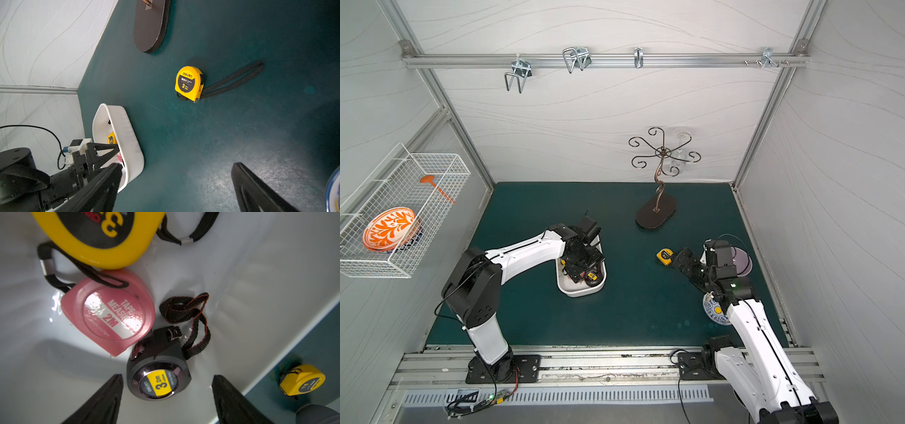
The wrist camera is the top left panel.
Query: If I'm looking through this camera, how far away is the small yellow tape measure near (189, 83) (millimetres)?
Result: 229 mm
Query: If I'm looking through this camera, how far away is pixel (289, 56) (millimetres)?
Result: 163 mm
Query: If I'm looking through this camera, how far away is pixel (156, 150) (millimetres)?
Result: 325 mm
